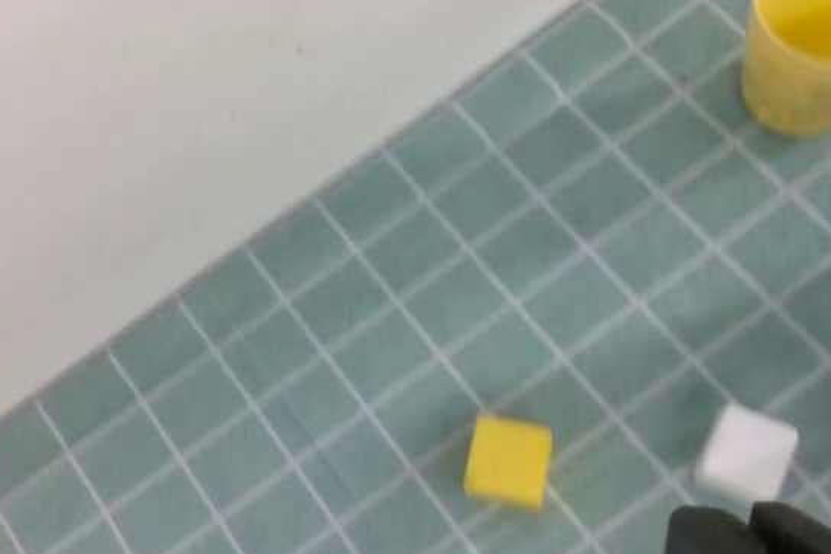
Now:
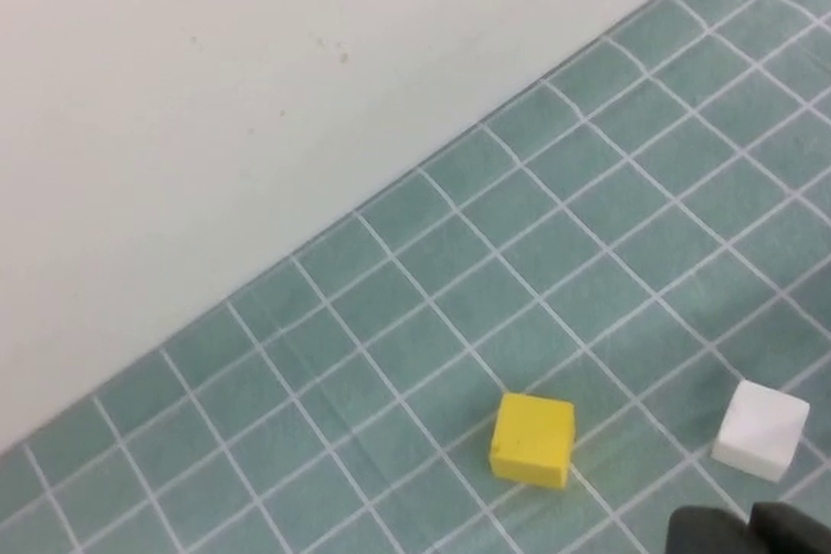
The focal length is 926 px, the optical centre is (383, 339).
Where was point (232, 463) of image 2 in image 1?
[190, 477]
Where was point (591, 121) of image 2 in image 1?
[572, 101]
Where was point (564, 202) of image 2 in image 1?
[542, 194]
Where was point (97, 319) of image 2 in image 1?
[39, 326]
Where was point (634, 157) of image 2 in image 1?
[618, 145]
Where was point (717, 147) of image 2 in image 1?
[706, 133]
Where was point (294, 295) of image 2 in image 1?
[250, 292]
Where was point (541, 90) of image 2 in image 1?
[518, 63]
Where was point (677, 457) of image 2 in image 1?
[657, 477]
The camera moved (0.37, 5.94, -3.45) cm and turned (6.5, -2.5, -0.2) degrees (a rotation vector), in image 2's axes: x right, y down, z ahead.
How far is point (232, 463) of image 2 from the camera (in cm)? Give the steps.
Same point in image 1: (190, 477)
Lens distortion: small
Corrected for the turn = (190, 477) rotated by (-6.5, 2.5, 0.2) degrees = (227, 584)
Disparity in y = 584 - 463 = 121 px
Pixels from centre = 584 - 339 = 245 px
Depth = (focal length × move down - pixels from centre × move ahead) / disparity = (926 × 5.94 - 245 × (-3.45)) / 121 = (5500.44 - (-845.25)) / 121 = 6345.69 / 121 = 52.4 cm
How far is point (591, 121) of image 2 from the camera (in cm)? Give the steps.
Same point in image 1: (572, 101)
Lens distortion: small
Corrected for the turn = (572, 101) rotated by (-6.5, 2.5, 0.2) degrees = (610, 209)
Disparity in y = 209 - 121 = 88 px
Pixels from centre = 209 - 339 = -130 px
Depth = (focal length × move down - pixels from centre × move ahead) / disparity = (926 × 5.94 - (-130) × (-3.45)) / 88 = (5500.44 - 448.5) / 88 = 5051.94 / 88 = 57.4 cm
